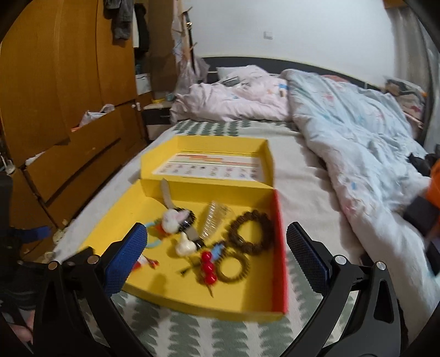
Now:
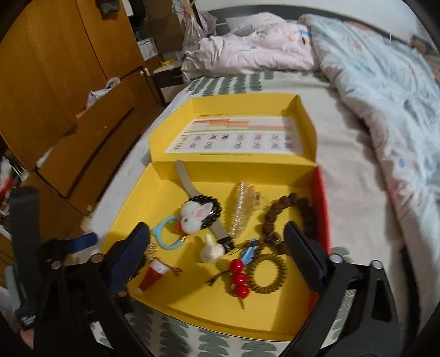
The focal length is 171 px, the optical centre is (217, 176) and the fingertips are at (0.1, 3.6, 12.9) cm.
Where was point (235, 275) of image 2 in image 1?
[205, 265]
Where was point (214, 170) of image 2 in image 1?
[192, 190]
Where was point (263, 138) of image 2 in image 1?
[233, 170]
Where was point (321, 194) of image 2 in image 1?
[278, 211]
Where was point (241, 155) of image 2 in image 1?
[214, 179]
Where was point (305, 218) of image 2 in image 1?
[264, 228]
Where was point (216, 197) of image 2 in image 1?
[191, 210]
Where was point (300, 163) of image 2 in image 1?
[261, 187]
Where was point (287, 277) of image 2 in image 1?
[250, 271]
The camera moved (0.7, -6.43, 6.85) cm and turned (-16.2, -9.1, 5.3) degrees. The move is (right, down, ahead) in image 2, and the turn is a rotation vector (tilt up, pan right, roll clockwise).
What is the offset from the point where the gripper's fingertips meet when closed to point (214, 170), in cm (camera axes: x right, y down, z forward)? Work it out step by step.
Match in image 1: (192, 190)
Lens distortion: small
With the camera's turn undone = (192, 190) rotated by (16.2, 9.1, -5.3) degrees = (218, 142)
Parallax in y = 142 - 170 = -28 px
Pixels from centre = 142 - 176 = -34 px
Depth = (focal length * move down - pixels from centre * move ahead) / parallax = (171 * (-6.43) - (-34) * 6.85) / (-28) = (-1099.53 - (-232.9)) / (-28) = -866.63 / (-28) = 31.0 cm
Right of the camera = (x - centre x) * depth / focal length = (214 - 217) * 31.0 / 171 = -0.5 cm
Down from the camera = (y - centre y) * depth / focal length = (170 - 176) * 31.0 / 171 = -1.1 cm
From the fingertips = (right, down, depth) - fingertips = (-0.5, -1.1, 31.0) - (0.1, 3.6, 12.9) = (-0.6, -4.7, 18.1) cm
Is that point where the fingertips would close? no
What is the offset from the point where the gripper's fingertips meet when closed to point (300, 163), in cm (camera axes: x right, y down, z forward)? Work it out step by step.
Match in image 1: (261, 187)
Lens distortion: small
With the camera's turn undone = (261, 187) rotated by (16.2, 9.1, -5.3) degrees = (292, 131)
Parallax in y = 131 - 163 = -32 px
Pixels from centre = 131 - 176 = -45 px
Depth = (focal length * move down - pixels from centre * move ahead) / parallax = (171 * (-6.43) - (-45) * 6.85) / (-32) = (-1099.53 - (-308.25)) / (-32) = -791.28 / (-32) = 24.7 cm
Right of the camera ≈ 13.1 cm
Down from the camera ≈ -2.0 cm
From the fingertips = (right, down, depth) - fingertips = (13.1, -2.0, 24.7) - (0.1, 3.6, 12.9) = (13.0, -5.6, 11.8) cm
Is that point where the fingertips would close? no
